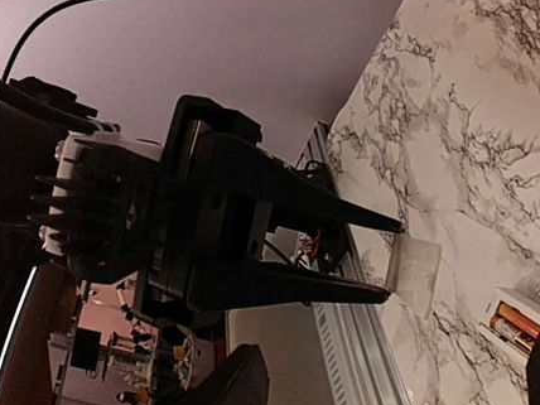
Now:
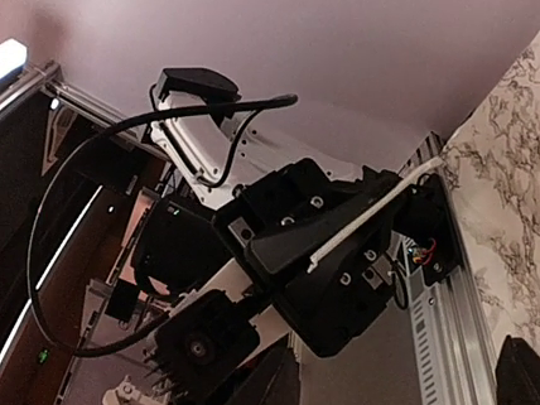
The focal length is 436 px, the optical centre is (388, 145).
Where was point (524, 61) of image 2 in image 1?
[391, 32]
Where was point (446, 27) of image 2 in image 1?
[310, 12]
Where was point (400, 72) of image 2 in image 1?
[273, 66]
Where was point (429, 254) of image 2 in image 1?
[316, 243]
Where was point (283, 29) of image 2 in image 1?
[151, 44]
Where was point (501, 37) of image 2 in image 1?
[369, 13]
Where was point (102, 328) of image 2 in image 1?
[71, 381]
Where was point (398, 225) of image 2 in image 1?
[283, 220]
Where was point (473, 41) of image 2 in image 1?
[341, 22]
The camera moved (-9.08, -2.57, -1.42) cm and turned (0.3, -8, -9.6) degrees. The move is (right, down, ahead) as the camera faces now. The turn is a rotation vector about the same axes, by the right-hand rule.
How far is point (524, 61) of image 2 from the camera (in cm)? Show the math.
Match in image 1: (391, 32)
Lens distortion: too large to triangulate
Estimated depth ≈ 64.4 cm
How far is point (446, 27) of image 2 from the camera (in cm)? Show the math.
Match in image 1: (310, 12)
Lens distortion: too large to triangulate
Estimated depth ≈ 70.1 cm
